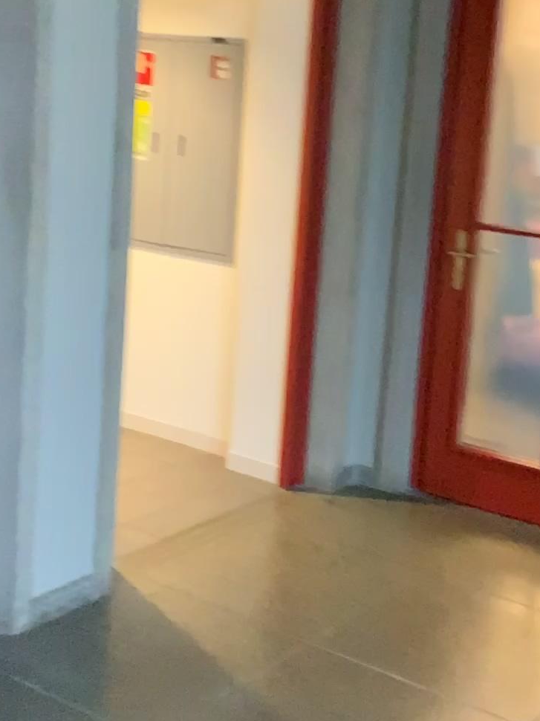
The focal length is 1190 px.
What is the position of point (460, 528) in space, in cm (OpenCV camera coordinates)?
(71, 62, 440)

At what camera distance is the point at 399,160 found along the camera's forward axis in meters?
4.55

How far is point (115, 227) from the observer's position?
3.52 metres

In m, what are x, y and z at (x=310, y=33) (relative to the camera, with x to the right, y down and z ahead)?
(0.15, -1.22, 4.34)

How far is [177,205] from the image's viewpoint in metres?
4.95

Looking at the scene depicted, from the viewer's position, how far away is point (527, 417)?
176 inches

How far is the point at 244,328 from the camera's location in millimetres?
4707

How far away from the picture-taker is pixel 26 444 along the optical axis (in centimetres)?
338

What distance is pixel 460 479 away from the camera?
4.62 metres

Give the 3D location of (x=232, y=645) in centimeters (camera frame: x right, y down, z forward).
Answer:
(-10, 80, 340)

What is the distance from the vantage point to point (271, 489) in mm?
4700

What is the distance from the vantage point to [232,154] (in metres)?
4.73
